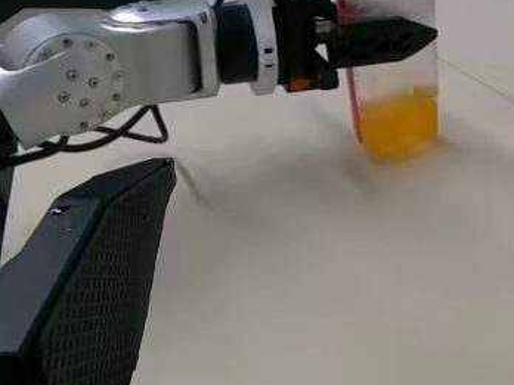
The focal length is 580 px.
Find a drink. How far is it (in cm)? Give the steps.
Pixel: (399, 124)
Endpoints: (361, 134), (437, 119)
Size in pixels = √((437 - 361)² + (134 - 119)²) = 77 px
Physical size ≈ 5.5 cm
Distance from the camera = focal length · physical size / size in pixels = 580 · 5.5 / 77 = 41.4 cm
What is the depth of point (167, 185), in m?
0.098
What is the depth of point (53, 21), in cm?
29.5
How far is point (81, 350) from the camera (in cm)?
6.4
